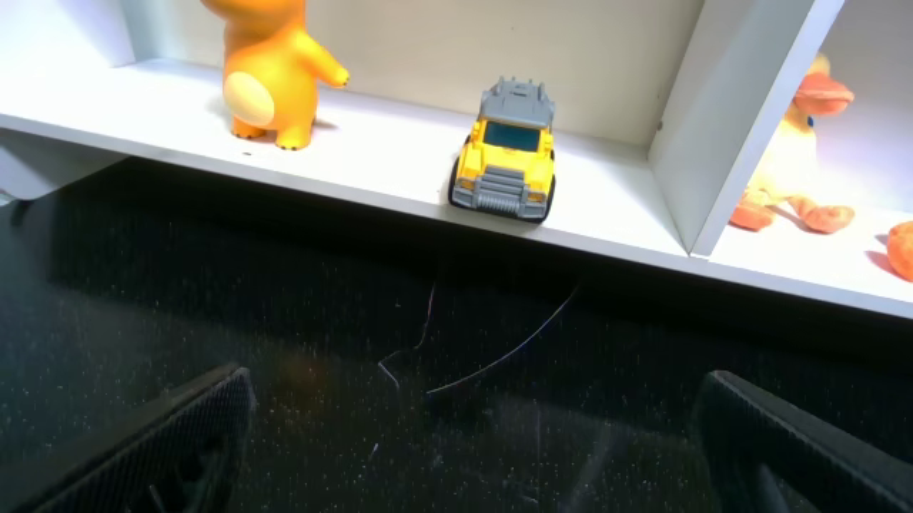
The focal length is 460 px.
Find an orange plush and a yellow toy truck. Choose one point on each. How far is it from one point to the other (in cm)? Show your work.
Orange plush: at (277, 61), depth ≈ 30.6 cm
Yellow toy truck: at (502, 177), depth ≈ 26.3 cm
Gap in the image plane ≈ 16.7 cm
Depth gap = 30.6 - 26.3 = 4.3 cm
Straight-line distance = √(gap in the image plane² + depth gap²) = √(16.7² + 4.3²) = 17.2 cm
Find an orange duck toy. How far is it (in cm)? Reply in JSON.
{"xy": [785, 177], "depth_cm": 32.7}
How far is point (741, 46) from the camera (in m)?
0.275
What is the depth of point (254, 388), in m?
0.279
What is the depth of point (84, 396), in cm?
26.0
